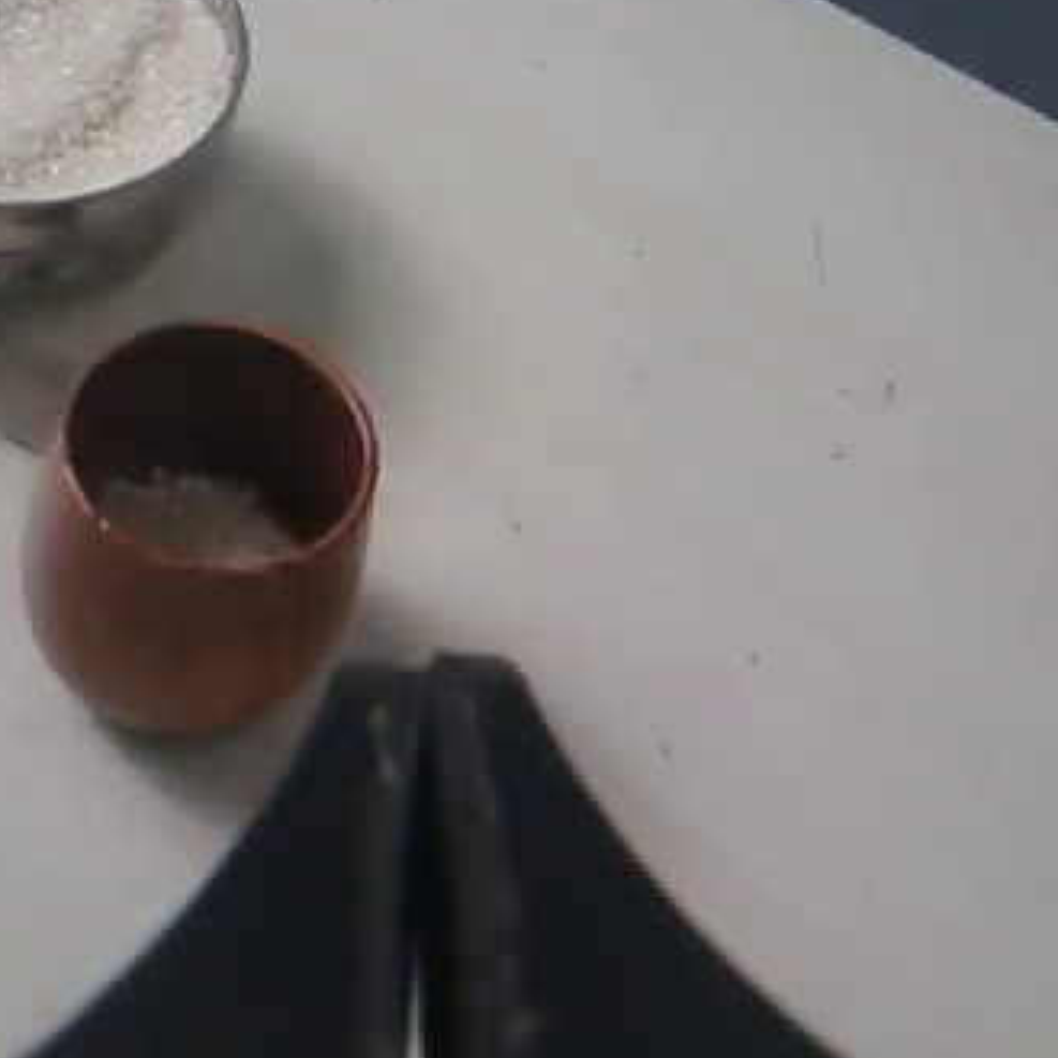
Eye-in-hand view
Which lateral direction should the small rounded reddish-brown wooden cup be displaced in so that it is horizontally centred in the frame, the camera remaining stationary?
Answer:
Right.
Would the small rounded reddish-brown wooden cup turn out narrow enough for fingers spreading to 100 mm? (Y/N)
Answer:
Y.
